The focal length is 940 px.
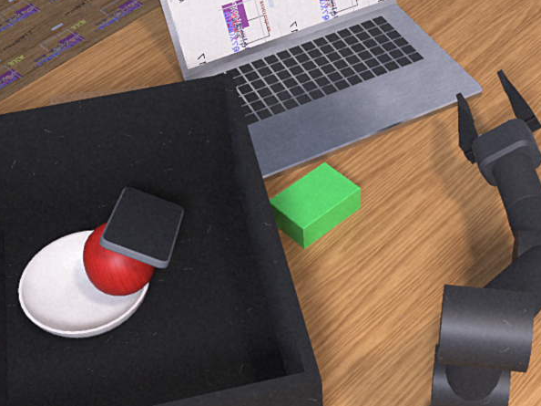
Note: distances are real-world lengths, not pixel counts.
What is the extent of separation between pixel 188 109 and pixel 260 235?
182mm

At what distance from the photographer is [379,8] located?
134.8 centimetres

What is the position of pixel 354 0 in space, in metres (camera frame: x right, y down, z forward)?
(0.119, -0.286, 1.329)

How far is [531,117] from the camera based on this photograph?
1003mm

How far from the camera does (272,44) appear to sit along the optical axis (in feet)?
4.27

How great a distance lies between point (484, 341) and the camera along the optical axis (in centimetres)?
65.4

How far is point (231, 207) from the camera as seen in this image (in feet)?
3.66

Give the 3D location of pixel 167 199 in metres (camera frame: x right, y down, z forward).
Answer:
(-0.123, -0.004, 1.123)

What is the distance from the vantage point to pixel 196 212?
111.3cm

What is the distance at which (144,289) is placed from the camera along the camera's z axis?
3.255 feet

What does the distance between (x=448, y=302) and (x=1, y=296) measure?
1.799 ft

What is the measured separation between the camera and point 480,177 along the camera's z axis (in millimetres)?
1126

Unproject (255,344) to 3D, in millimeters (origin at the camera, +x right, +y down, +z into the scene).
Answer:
(-16, 147, 980)

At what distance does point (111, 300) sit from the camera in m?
1.03

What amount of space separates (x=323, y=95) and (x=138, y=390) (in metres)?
0.47
